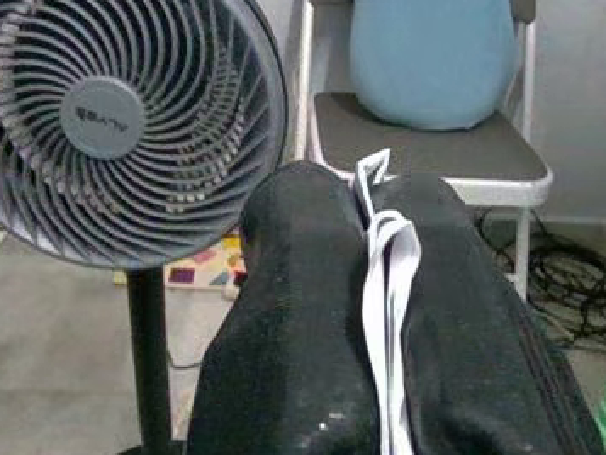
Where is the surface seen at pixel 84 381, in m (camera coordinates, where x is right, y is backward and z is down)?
(-0.343, -1.109, 0.239)

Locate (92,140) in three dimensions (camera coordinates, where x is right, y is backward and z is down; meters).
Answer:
(-0.150, -0.490, -0.062)

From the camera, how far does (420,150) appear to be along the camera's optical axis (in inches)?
40.60

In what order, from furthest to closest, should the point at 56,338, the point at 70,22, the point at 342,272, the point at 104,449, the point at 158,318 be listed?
the point at 56,338
the point at 104,449
the point at 158,318
the point at 70,22
the point at 342,272

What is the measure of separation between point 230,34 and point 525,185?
2.067 ft

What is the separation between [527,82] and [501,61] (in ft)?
0.264

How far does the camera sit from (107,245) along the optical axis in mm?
533

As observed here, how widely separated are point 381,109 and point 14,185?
2.239 feet

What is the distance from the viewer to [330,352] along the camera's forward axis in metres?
0.061

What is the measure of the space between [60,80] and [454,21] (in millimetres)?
750

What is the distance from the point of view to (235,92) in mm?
486

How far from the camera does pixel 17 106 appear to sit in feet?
1.606

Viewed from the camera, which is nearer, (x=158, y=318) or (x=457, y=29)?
(x=158, y=318)

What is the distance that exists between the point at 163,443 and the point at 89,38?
1.674ft

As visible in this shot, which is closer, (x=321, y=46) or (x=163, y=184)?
(x=163, y=184)

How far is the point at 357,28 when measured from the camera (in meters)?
1.082

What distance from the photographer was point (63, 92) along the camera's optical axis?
1.579 ft

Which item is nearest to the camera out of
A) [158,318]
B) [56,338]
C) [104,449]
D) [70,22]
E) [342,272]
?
[342,272]

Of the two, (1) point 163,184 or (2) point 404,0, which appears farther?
(2) point 404,0

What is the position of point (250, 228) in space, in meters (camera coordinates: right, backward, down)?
(-0.006, -0.080, 0.000)

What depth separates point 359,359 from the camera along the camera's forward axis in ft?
0.203

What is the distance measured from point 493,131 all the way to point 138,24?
75.3 centimetres

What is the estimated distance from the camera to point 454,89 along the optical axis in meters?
1.075
